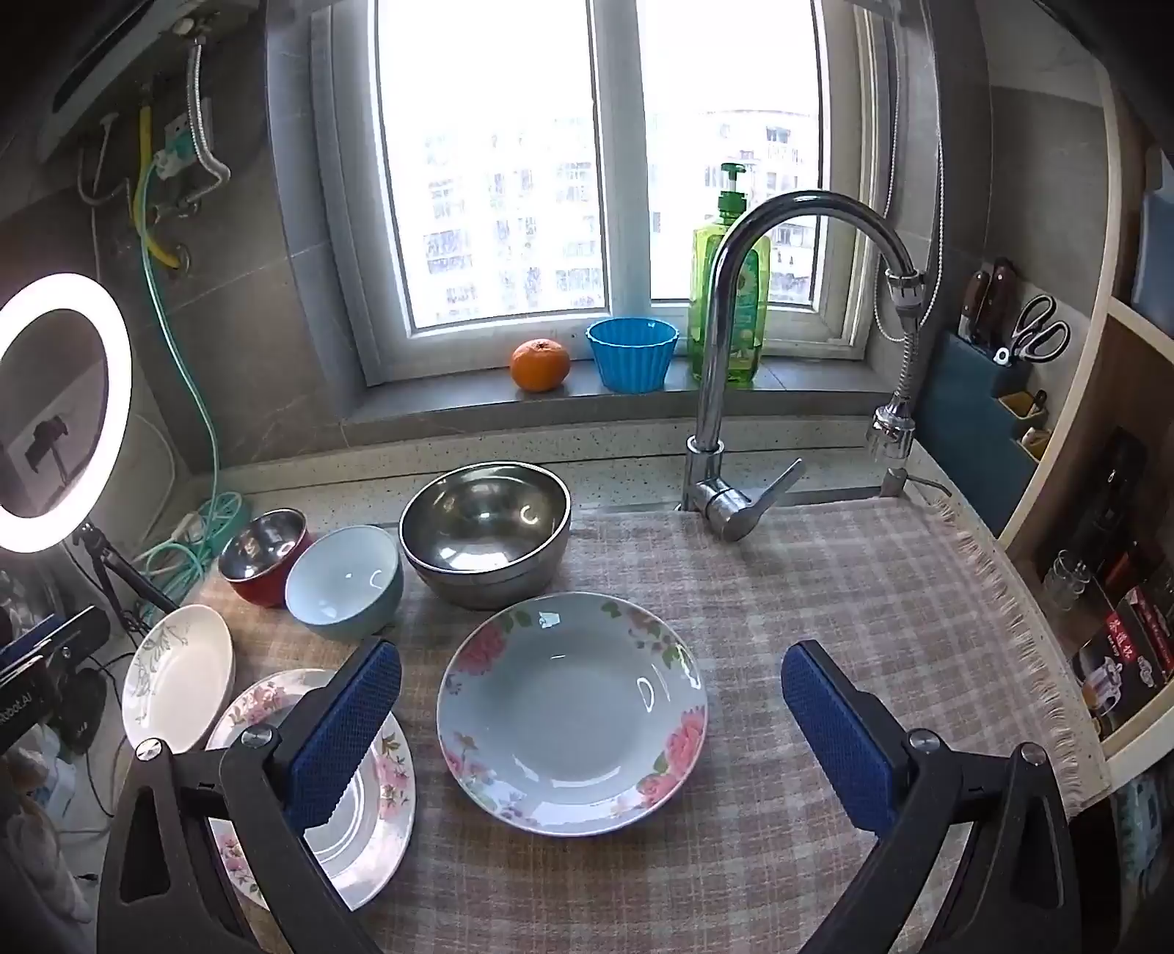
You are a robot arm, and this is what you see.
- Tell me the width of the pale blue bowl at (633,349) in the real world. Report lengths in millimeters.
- Something like 95 mm.
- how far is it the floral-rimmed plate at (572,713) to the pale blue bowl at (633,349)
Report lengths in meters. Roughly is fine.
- approx 0.39 m
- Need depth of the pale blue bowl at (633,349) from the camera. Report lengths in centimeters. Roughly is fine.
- It's roughly 50 cm from the lens.
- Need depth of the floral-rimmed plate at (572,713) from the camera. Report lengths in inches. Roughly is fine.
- 12 in, roughly.
